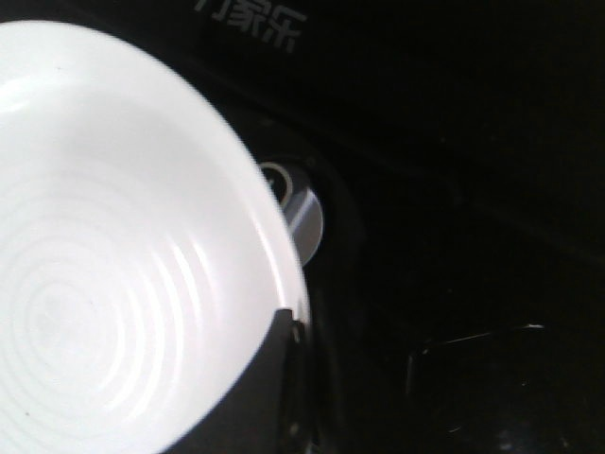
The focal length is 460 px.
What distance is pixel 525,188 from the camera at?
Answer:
It's 162mm away.
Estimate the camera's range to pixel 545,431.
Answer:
Somewhere near 163mm.
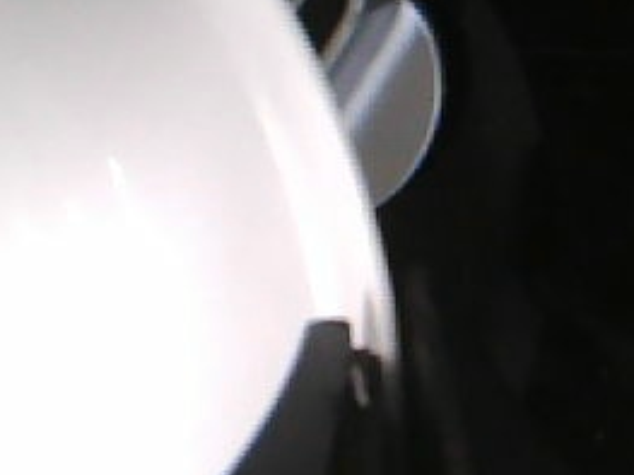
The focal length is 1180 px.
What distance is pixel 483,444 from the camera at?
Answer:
It's 86mm away.
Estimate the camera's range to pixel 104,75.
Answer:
Somewhere near 143mm.
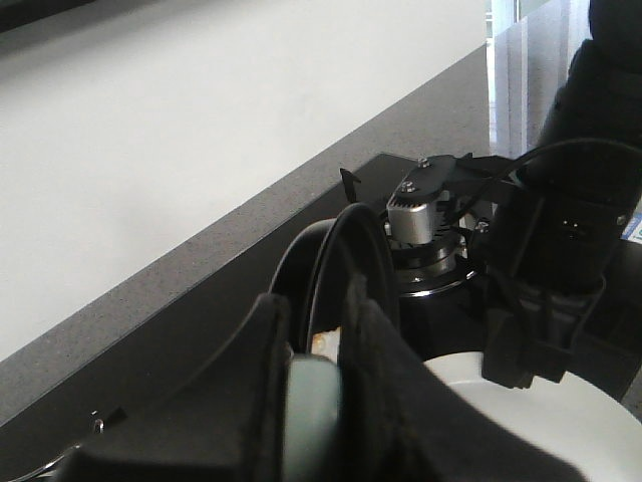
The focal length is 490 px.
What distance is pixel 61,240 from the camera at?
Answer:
It's 557mm away.
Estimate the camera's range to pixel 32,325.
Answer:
Somewhere near 562mm.
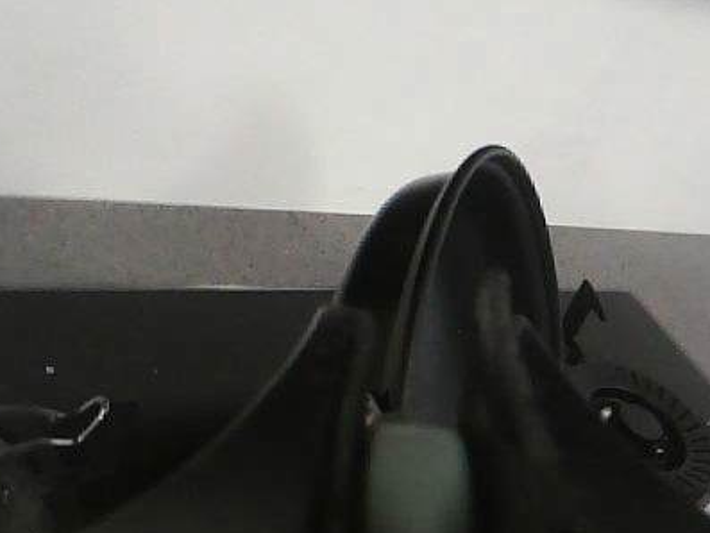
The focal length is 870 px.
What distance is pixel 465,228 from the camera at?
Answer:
It's 228mm away.
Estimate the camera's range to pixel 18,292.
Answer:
Somewhere near 533mm.
